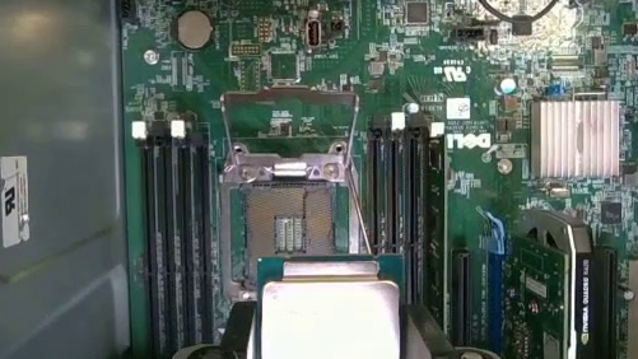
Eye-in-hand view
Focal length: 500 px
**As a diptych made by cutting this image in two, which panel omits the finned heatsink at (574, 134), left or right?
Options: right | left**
left

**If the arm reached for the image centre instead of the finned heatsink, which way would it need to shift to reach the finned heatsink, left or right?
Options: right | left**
right

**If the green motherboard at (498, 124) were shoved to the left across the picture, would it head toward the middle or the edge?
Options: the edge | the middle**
the middle

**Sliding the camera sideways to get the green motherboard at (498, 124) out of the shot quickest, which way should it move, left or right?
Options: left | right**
left

